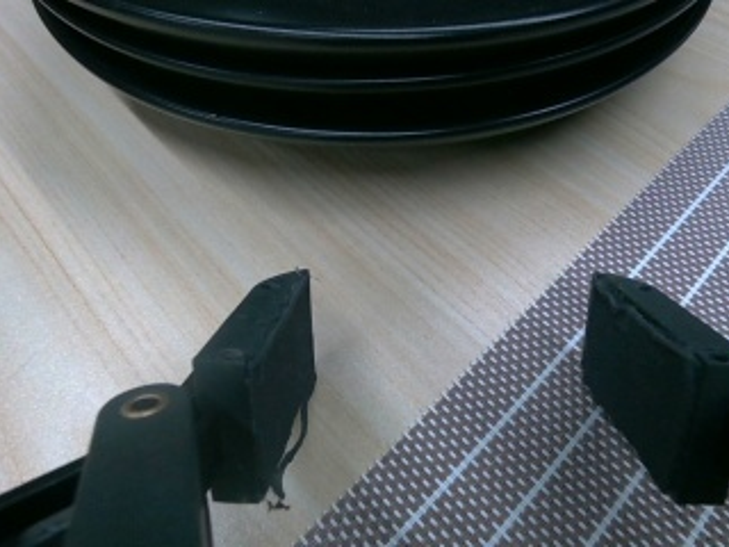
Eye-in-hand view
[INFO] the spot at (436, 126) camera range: 106 mm
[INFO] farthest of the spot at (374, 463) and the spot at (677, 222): The spot at (677, 222)
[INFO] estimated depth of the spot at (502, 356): 106 mm
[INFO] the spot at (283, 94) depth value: 110 mm
